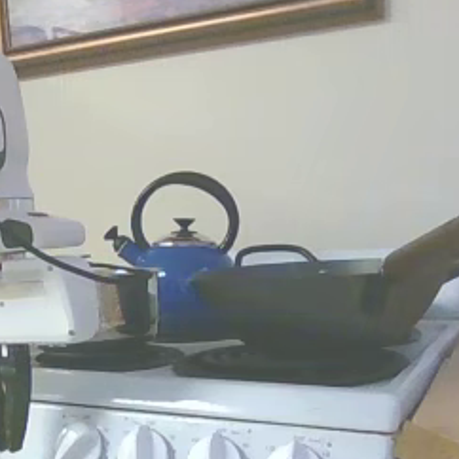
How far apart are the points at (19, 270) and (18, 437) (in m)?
0.157
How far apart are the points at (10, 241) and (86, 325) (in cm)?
9.3
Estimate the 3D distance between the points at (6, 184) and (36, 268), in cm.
7.9
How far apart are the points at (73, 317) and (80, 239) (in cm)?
7.4
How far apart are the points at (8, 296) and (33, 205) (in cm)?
8.4
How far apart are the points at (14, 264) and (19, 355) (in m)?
0.086
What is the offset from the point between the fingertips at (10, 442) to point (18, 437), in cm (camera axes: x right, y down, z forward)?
0.8, -0.6, -0.7
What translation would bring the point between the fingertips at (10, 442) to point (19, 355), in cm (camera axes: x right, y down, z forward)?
1.3, -8.1, -2.5
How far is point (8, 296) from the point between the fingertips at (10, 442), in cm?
13.8
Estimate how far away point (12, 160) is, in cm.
64.3
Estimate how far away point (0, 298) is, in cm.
65.4
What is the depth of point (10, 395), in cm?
66.9
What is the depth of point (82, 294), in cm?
62.8
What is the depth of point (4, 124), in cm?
60.9
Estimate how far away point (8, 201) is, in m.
0.639
